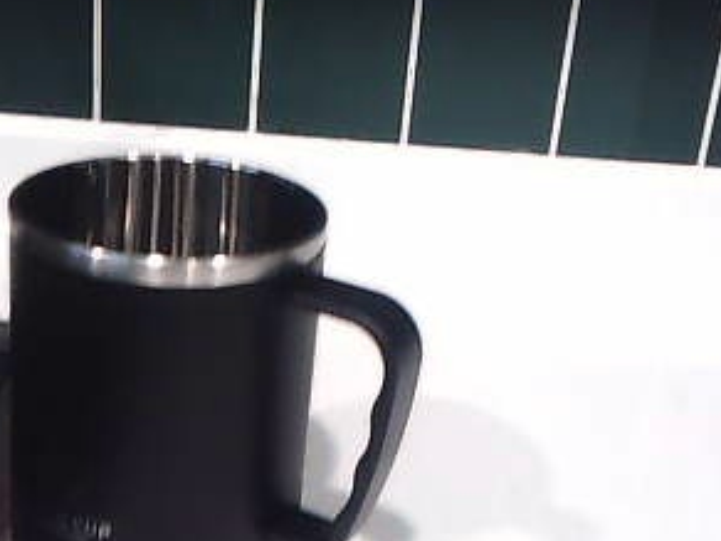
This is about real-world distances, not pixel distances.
dist pixel (188, 213) to pixel (576, 70): 28 cm.
pixel (337, 230) vs pixel (433, 510) nearer: Pixel (433, 510).
3D distance between pixel (433, 510) and pixel (337, 230): 22 cm.
farther object (pixel (576, 70) | pixel (403, 366)): Pixel (576, 70).
pixel (188, 213) vs pixel (329, 72) nearer: Pixel (188, 213).
